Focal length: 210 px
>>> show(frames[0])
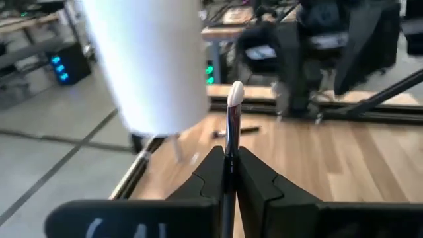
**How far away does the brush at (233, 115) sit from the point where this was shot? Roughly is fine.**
approximately 4 inches

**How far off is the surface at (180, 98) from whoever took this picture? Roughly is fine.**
approximately 13 inches

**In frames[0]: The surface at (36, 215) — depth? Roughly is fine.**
approximately 63 inches

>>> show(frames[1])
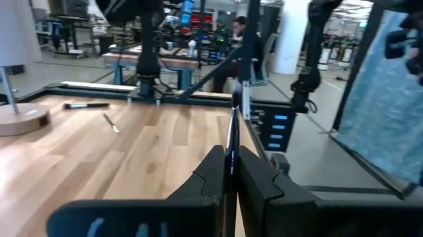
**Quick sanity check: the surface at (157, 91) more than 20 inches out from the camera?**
yep

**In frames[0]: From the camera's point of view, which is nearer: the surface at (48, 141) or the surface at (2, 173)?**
the surface at (2, 173)

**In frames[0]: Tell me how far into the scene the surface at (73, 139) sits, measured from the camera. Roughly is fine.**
approximately 92 inches

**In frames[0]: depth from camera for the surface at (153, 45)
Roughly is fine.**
approximately 10 inches

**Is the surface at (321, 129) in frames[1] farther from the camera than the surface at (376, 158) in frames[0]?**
yep

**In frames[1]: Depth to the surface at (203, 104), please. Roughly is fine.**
approximately 33 inches

